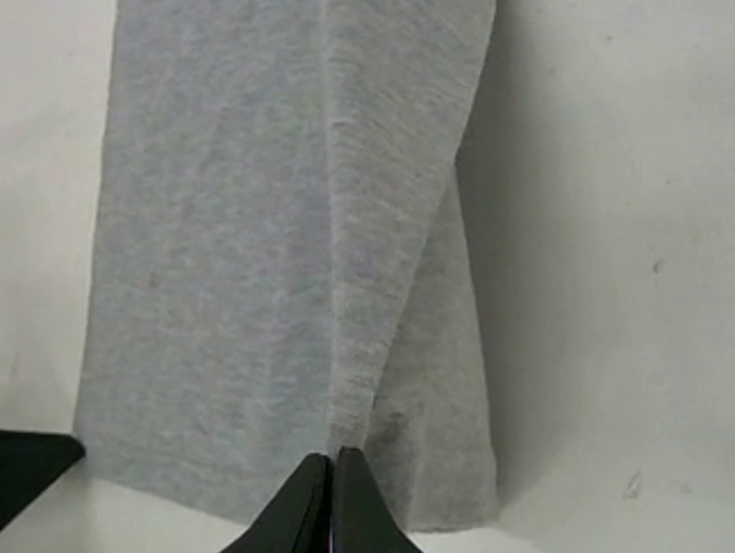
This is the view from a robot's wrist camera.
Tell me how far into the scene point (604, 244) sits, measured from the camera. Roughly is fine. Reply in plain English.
The distance from the camera to point (604, 244) is 26 cm.
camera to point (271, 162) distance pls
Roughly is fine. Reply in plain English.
Point (271, 162) has a depth from the camera of 36 cm.
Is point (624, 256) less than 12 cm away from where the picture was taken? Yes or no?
No
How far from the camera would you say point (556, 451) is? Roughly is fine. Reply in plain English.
By my estimate, point (556, 451) is 26 cm from the camera.
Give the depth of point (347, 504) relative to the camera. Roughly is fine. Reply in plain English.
Along the camera's viewing axis, point (347, 504) is 12 cm out.
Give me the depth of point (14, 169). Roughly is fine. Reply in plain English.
The camera is separated from point (14, 169) by 50 cm.
